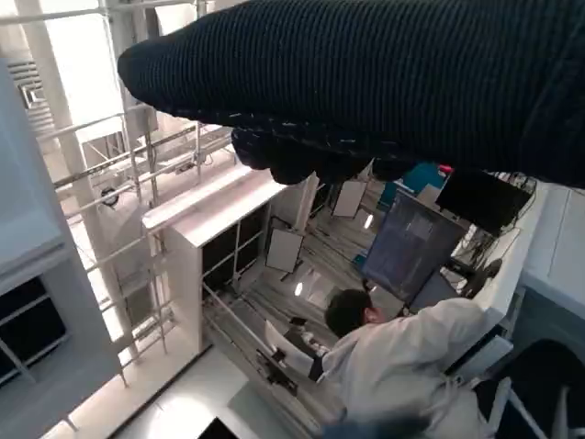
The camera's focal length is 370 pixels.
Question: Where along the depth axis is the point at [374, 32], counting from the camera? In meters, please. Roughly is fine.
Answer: About 0.06 metres.

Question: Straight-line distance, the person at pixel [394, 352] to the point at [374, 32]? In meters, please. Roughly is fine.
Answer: About 1.02 metres.

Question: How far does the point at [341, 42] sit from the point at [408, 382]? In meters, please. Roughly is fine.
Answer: About 1.04 metres.

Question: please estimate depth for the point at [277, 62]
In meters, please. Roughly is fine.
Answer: About 0.07 metres.

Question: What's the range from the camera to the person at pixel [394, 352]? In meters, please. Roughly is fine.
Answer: About 0.98 metres.

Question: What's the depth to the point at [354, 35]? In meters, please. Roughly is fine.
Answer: About 0.06 metres.

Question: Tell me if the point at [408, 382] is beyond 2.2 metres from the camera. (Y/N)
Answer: N.

